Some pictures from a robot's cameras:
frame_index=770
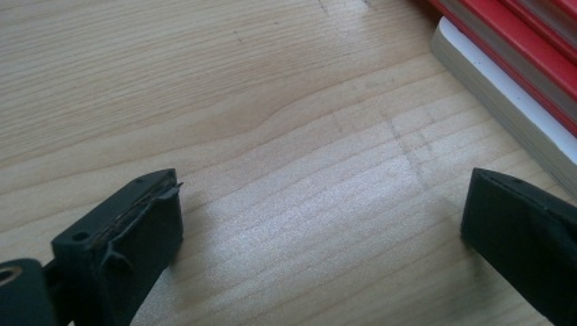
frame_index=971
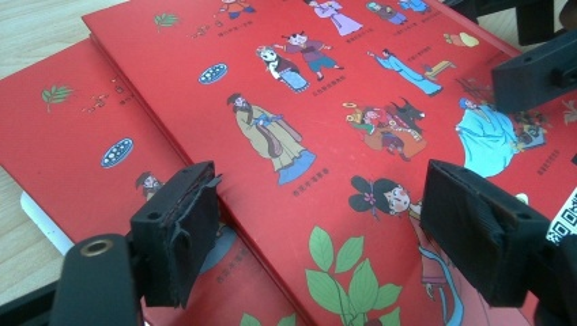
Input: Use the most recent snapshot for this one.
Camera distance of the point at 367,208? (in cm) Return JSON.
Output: {"value_cm": 9.6}
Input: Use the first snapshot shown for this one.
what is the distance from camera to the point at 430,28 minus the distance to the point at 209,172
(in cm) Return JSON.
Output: {"value_cm": 2.5}
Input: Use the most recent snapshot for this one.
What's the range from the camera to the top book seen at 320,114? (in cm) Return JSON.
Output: {"value_cm": 11.3}
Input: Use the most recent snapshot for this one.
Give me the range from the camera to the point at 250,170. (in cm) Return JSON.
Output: {"value_cm": 9.7}
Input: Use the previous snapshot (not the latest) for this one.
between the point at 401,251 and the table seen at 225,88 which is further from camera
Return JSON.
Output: {"value": "table seen at 225,88"}
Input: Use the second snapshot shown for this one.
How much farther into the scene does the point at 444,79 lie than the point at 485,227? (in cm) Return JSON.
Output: {"value_cm": 7.3}
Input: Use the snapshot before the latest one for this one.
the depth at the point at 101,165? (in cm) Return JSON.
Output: {"value_cm": 10.8}
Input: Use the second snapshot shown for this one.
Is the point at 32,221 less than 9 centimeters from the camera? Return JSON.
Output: {"value": false}
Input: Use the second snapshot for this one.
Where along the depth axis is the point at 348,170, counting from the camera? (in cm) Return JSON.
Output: {"value_cm": 10.1}
